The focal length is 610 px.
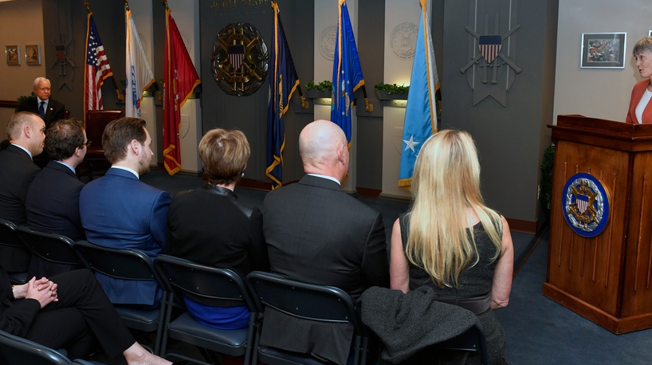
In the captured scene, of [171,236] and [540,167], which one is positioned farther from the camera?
[540,167]

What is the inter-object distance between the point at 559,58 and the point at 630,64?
65cm

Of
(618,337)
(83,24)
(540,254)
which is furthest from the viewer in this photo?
(83,24)

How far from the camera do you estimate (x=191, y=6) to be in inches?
329

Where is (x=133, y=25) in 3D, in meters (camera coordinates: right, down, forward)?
(-2.75, -2.24, 8.58)

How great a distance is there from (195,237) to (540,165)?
4271mm

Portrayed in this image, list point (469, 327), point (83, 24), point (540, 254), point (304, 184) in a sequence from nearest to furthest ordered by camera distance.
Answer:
point (469, 327)
point (304, 184)
point (540, 254)
point (83, 24)

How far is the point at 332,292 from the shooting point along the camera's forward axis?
217 centimetres

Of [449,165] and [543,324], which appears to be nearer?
[449,165]

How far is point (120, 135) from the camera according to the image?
2996 mm

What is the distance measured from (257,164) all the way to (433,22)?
9.79ft

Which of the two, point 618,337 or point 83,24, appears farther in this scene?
point 83,24

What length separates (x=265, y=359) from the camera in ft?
8.15

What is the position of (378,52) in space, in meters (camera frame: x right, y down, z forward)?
(0.62, -1.54, 7.16)

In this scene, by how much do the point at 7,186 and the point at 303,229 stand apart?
2.11 meters

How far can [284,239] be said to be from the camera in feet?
7.99

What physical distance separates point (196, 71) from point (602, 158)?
6106 millimetres

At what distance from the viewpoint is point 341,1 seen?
661 cm

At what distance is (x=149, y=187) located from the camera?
288 centimetres

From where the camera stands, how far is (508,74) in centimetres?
578

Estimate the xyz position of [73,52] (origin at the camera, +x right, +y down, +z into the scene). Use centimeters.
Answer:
(-395, -204, 941)

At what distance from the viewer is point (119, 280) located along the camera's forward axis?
2.85 metres

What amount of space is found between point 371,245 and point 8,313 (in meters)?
1.42
